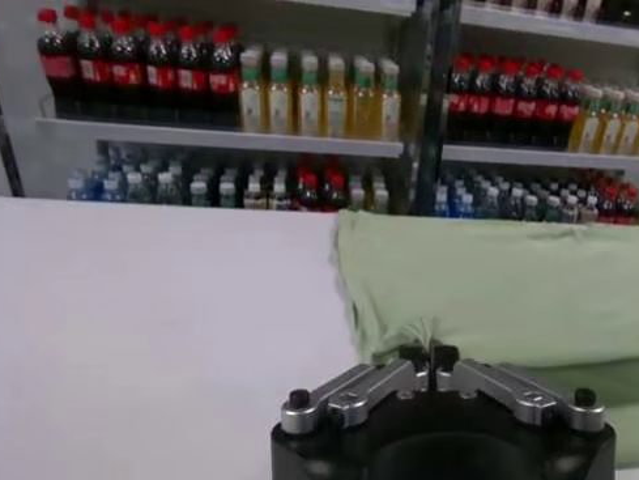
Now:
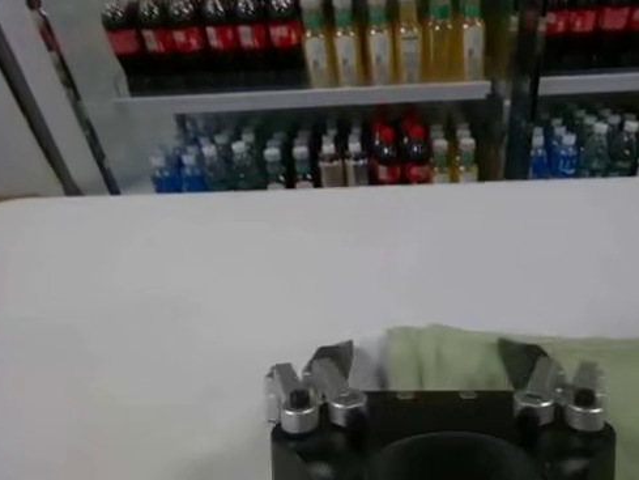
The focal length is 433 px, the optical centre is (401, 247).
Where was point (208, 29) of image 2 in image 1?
[149, 68]
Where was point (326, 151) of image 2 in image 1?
[251, 189]
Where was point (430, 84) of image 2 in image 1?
[352, 140]
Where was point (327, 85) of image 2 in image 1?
[258, 131]
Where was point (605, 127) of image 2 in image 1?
[497, 191]
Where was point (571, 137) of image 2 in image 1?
[469, 197]
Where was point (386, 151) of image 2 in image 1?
[308, 194]
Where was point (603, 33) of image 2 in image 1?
[494, 116]
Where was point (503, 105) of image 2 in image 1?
[412, 165]
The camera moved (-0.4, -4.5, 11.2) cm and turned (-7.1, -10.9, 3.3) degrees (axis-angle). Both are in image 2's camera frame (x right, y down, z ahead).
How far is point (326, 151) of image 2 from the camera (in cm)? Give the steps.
Match in image 1: (251, 189)
Lens distortion: small
Without the rotation = (251, 189) rotated by (7.1, 10.9, -3.3) degrees = (332, 143)
Shift in y = 143 - 151 = -8 px, too small to triangulate
Depth ~ 109.3 cm
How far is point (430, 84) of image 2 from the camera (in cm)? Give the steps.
Match in image 1: (352, 140)
Lens distortion: small
Without the rotation = (352, 140) rotated by (7.1, 10.9, -3.3) degrees = (427, 82)
Shift in x = 427 - 430 = -3 px, too small to triangulate
Depth ~ 101.3 cm
